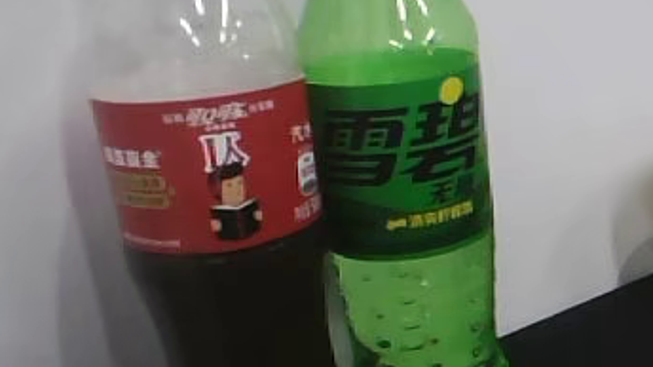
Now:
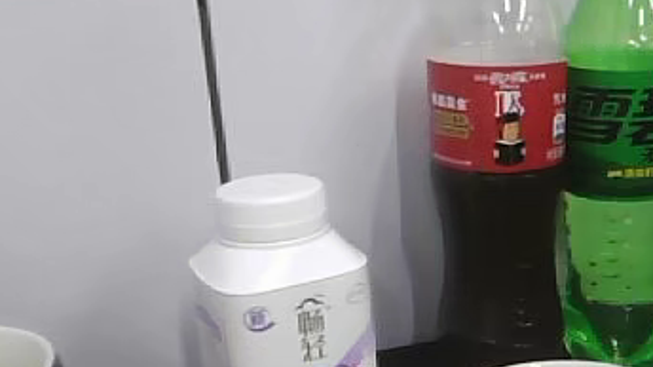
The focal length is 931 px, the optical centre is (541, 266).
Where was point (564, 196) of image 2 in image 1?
[332, 258]
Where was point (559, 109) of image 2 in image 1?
[302, 147]
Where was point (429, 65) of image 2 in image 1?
[96, 107]
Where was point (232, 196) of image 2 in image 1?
out of view
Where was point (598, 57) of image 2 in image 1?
[350, 69]
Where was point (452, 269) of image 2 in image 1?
out of view
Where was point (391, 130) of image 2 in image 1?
[65, 196]
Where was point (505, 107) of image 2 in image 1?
[219, 157]
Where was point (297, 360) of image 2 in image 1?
out of view
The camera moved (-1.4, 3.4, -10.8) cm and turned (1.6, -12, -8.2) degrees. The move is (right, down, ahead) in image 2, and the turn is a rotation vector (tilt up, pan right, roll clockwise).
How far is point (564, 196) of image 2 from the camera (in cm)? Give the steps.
In image 1: (332, 258)
Lens distortion: small
Without the rotation = (332, 258) rotated by (-1.6, 12, 8.2) degrees = (531, 269)
Disparity in y = 269 - 196 = 73 px
Pixels from centre = 269 - 266 = 3 px
Depth = (focal length × move down - pixels from centre × move ahead) / disparity = (931 × 3.4 - 3 × (-10.8)) / 73 = (3165.4 - (-32.4)) / 73 = 3197.8 / 73 = 43.8 cm
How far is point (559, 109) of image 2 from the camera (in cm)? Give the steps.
In image 1: (302, 147)
Lens distortion: small
Without the rotation = (302, 147) rotated by (-1.6, 12, 8.2) degrees = (519, 158)
Disparity in y = 158 - 109 = 49 px
Pixels from centre = 158 - 266 = -108 px
Depth = (focal length × move down - pixels from centre × move ahead) / disparity = (931 × 3.4 - (-108) × (-10.8)) / 49 = (3165.4 - 1166.4) / 49 = 1999 / 49 = 40.8 cm
